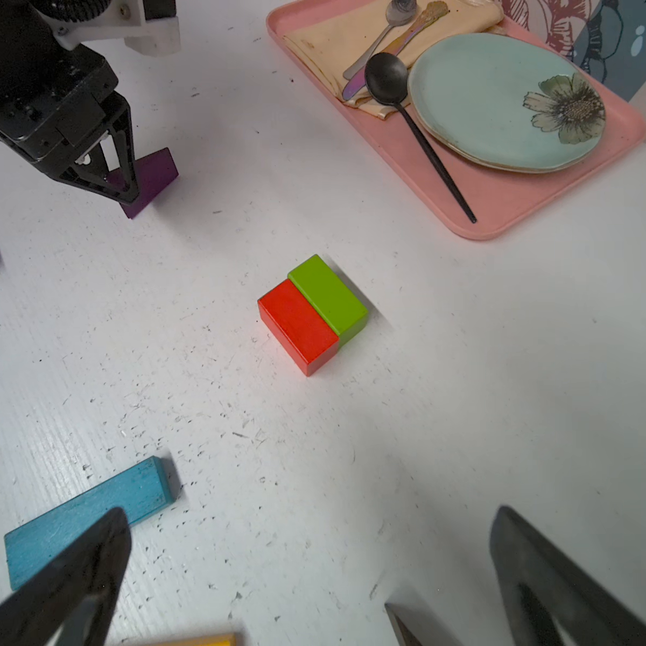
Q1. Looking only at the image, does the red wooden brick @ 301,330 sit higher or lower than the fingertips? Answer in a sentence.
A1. In the image, the red wooden brick @ 301,330 appears higher than the fingertips.

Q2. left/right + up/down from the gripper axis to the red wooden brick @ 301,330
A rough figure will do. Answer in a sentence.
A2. The gripper should go 1 centimeter to the left and 3 centimeters down.

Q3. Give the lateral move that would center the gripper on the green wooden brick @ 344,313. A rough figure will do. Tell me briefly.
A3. 2 centimeters to the right.

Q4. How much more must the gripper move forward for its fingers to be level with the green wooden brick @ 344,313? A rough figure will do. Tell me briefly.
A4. Close to 17 centimeters.

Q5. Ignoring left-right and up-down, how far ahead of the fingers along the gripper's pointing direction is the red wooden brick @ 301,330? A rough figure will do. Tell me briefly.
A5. About 16 centimeters, forward only.

